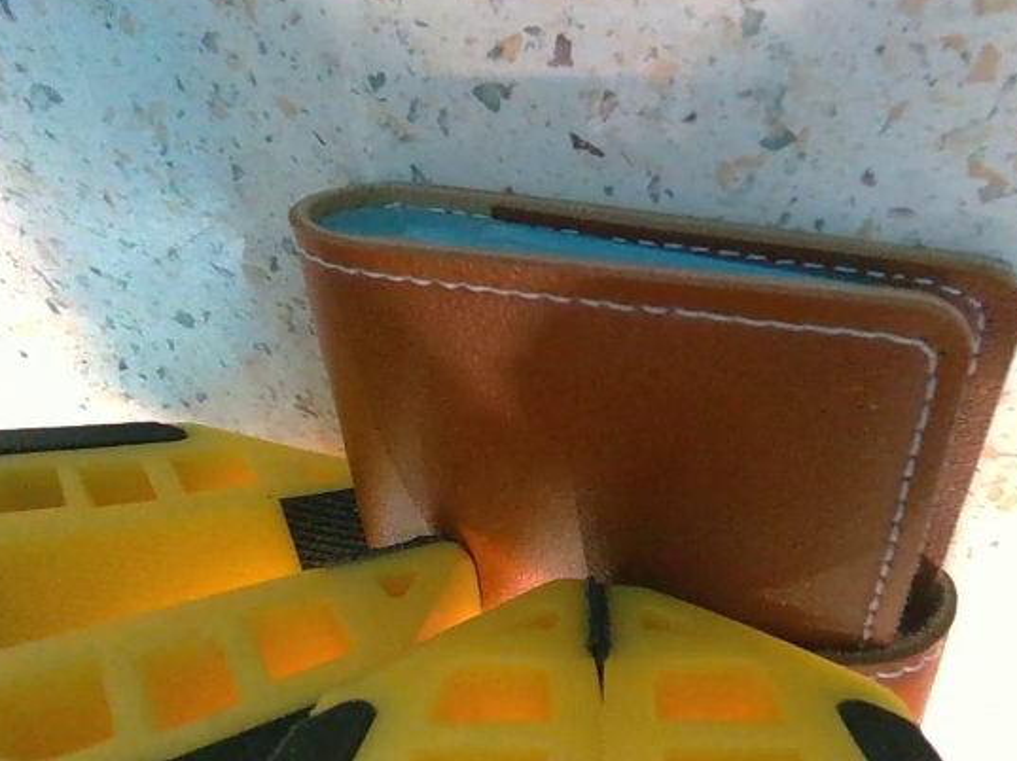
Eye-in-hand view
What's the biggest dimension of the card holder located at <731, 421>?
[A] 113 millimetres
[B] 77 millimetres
B
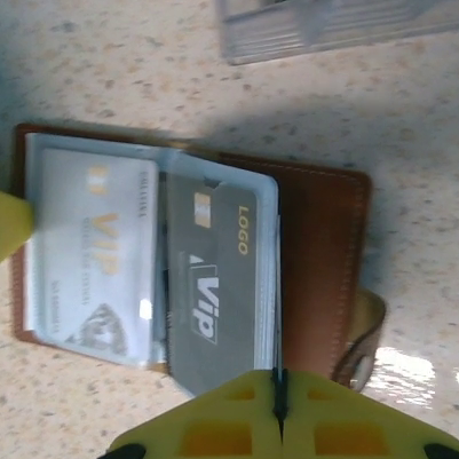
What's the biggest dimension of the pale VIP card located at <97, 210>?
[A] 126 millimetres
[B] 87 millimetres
B
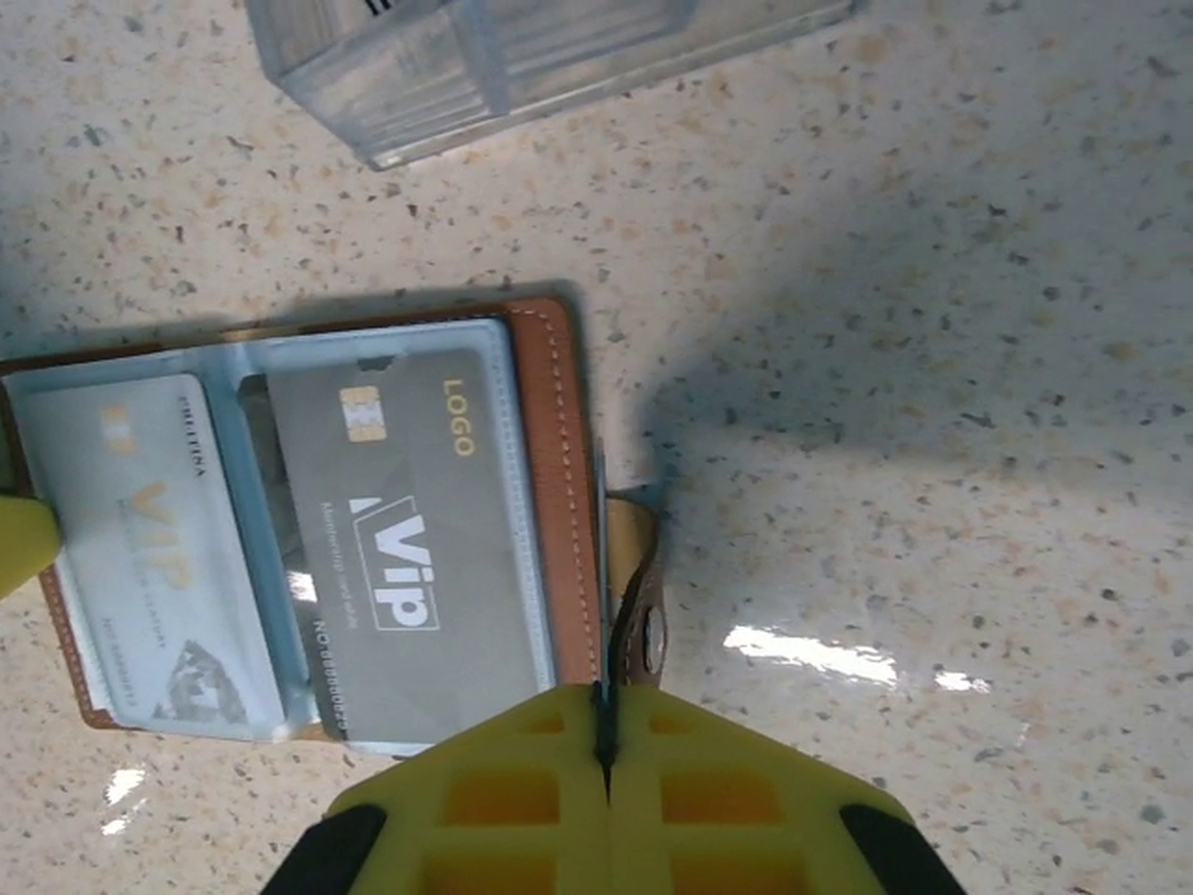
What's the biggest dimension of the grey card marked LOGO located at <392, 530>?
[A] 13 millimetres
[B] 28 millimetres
B
